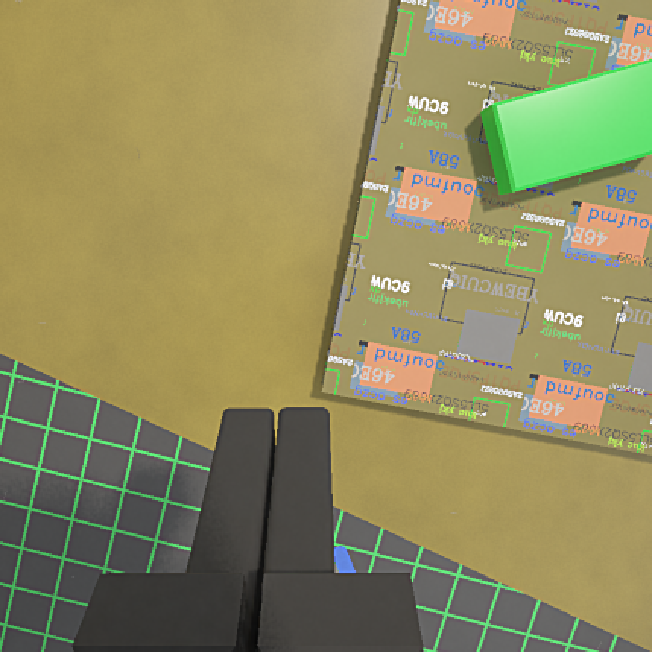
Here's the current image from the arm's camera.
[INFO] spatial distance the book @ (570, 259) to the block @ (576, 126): 5.8cm
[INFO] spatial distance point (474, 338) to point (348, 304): 5.9cm
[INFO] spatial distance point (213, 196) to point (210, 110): 3.9cm
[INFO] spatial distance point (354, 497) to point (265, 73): 20.4cm
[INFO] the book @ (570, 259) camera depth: 28.1cm
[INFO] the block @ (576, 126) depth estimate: 25.3cm
